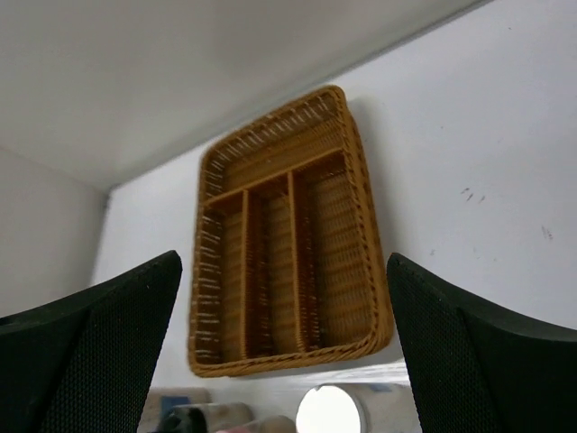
The forward distance from the fingertips along the tool axis to the wicker basket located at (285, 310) is 136 millimetres.
